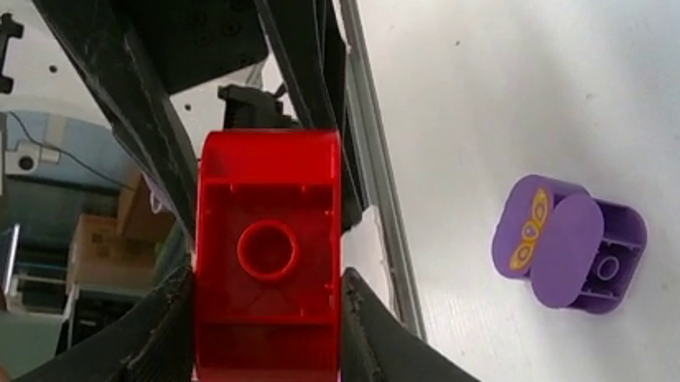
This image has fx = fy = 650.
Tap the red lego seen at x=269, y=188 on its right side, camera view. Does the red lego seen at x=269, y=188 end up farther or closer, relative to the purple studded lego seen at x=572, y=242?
farther
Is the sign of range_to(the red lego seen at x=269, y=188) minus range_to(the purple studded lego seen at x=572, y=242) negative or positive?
negative
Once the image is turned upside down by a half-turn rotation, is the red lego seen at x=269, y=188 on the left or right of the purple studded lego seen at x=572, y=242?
right
